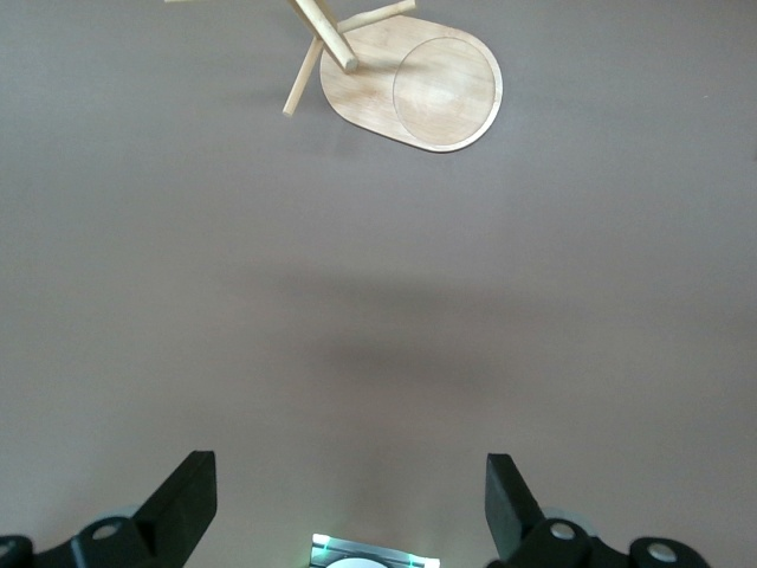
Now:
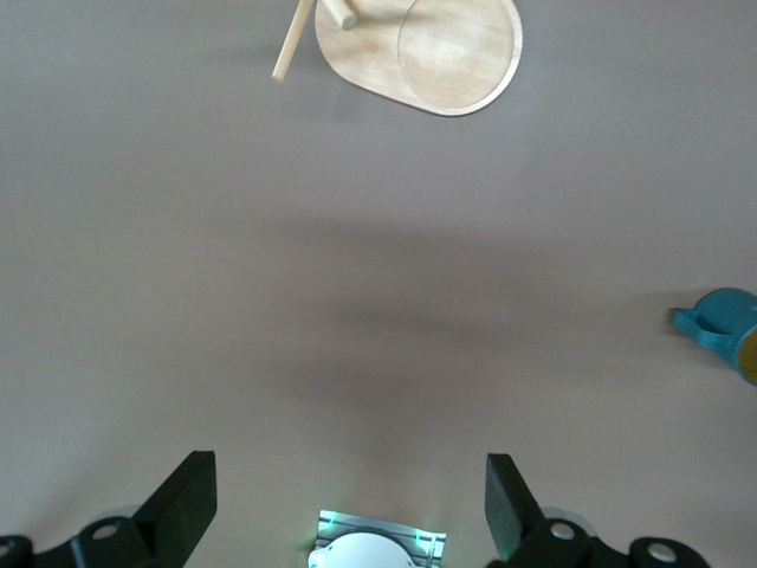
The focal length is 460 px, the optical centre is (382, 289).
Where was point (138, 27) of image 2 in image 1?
[163, 74]
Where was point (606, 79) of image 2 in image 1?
[577, 121]
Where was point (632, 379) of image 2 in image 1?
[615, 398]
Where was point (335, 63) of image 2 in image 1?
[337, 105]
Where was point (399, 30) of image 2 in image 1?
[394, 77]
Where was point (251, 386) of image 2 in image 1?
[250, 406]
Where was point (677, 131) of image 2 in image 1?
[643, 167]
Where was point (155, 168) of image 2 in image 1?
[170, 197]
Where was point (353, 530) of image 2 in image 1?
[346, 556]
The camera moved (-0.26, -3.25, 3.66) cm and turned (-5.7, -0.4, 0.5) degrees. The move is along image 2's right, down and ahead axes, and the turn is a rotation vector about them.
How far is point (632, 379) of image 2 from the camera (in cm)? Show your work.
In image 1: (615, 398)
Lens distortion: small
With the camera's turn undone = (615, 398) rotated by (5.7, 0.4, -0.5) degrees = (616, 349)
Shift in y = 349 - 379 = -30 px
Pixels from centre = 349 - 289 = 60 px
Depth = (focal length * move down - pixels from centre * move ahead) / shift = (460 * (-3.25) - 60 * 3.66) / (-30) = (-1495 - 219.6) / (-30) = -1714.6 / (-30) = 57.2 cm
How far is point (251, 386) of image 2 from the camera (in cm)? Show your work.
In image 1: (250, 406)
Lens distortion: small
With the camera's turn undone = (250, 406) rotated by (5.7, 0.4, -0.5) degrees = (257, 359)
Shift in y = 359 - 386 = -27 px
Pixels from centre = 359 - 289 = 70 px
Depth = (focal length * move down - pixels from centre * move ahead) / shift = (460 * (-3.25) - 70 * 3.66) / (-27) = (-1495 - 256.2) / (-27) = -1751.2 / (-27) = 64.9 cm
